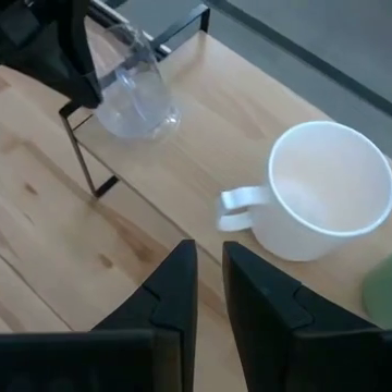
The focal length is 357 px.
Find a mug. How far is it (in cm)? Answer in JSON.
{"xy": [329, 191], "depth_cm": 27.5}
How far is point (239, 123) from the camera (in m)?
0.355
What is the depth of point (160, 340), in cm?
3.7
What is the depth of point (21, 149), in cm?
50.3
